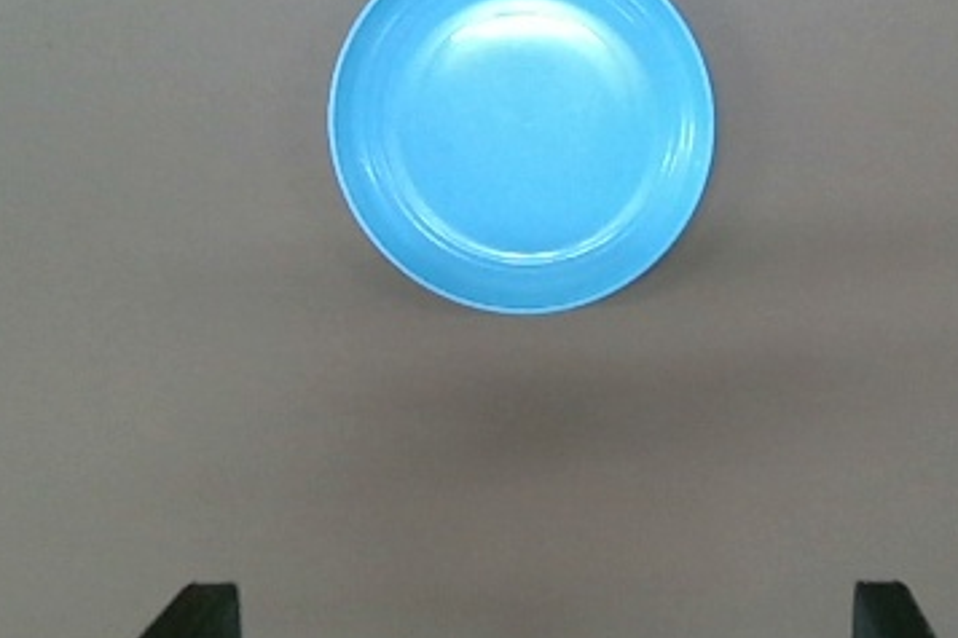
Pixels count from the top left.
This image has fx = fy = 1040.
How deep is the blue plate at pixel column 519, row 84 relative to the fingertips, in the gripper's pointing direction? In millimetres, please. ~396 mm
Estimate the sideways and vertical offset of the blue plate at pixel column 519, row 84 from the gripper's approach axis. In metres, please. Left 0.041 m, up 0.094 m
